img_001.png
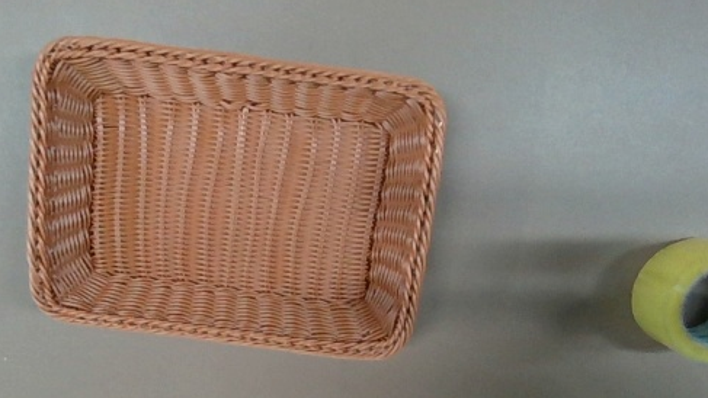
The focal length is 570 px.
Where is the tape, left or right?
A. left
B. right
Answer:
B
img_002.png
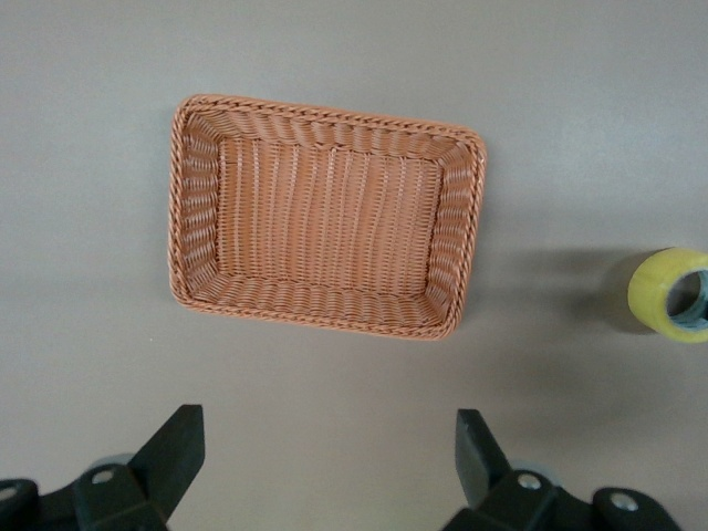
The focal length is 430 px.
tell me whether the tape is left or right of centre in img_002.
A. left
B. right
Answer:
B
